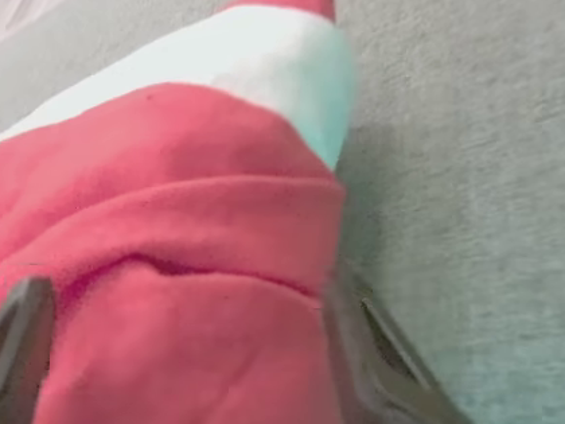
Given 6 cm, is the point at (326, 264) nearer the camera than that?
no
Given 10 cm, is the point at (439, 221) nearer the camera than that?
no
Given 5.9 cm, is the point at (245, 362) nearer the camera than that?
no
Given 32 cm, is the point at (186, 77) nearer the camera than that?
yes
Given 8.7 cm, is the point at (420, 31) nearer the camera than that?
no
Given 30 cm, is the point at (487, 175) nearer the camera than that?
yes
